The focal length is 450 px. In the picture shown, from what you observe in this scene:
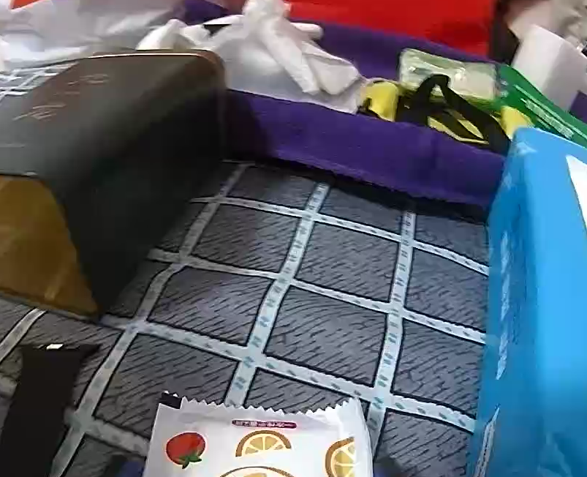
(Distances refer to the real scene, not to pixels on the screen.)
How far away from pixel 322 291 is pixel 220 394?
56mm

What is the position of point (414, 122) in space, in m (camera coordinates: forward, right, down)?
(0.205, 0.057, -0.057)

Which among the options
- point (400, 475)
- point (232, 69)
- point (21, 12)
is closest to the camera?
point (400, 475)

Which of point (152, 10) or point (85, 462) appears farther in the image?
point (152, 10)

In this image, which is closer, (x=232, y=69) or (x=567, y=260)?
(x=567, y=260)

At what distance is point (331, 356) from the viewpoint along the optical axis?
141mm

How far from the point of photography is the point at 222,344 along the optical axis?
0.14 metres

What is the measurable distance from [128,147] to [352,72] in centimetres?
19.3

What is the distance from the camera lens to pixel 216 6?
370mm

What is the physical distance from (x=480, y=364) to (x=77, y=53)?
0.43 m

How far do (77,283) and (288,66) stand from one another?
197 millimetres

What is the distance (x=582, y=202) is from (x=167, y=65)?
16.6cm

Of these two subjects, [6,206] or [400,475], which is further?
[6,206]

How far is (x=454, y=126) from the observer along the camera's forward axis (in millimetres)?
206

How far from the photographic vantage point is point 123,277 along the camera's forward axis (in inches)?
6.09

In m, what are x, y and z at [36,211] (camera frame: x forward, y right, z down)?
(0.117, -0.074, -0.012)

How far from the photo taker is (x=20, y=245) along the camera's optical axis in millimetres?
131

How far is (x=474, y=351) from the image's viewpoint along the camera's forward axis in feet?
0.49

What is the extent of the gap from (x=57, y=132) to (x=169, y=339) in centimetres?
7.9

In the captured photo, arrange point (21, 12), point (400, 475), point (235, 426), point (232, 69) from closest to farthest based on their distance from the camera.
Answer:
point (400, 475), point (235, 426), point (232, 69), point (21, 12)

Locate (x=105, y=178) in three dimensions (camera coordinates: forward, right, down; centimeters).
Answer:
(13.3, -5.8, -2.1)

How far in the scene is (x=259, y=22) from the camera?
27.8cm

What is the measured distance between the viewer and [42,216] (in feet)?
0.39
